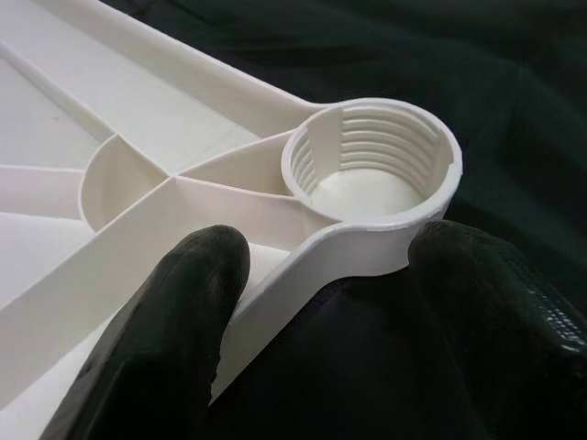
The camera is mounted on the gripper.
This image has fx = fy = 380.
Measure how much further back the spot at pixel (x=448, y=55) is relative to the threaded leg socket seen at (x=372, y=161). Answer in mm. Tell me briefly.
It's 26 mm farther away.
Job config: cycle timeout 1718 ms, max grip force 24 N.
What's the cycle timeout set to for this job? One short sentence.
The cycle timeout is set to 1718 ms.
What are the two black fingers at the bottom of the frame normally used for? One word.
gripping
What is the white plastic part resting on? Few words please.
a dark cloth
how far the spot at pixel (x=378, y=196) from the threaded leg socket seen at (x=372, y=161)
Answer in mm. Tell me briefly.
16 mm
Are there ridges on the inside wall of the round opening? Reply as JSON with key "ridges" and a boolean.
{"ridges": true}
